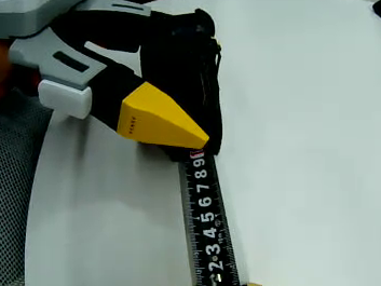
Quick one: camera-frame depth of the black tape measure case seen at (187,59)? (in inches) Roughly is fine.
5 inches.
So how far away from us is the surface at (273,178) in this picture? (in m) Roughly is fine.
0.15 meters.
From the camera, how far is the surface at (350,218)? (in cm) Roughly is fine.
12 centimeters.
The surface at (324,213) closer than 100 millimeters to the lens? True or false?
False.
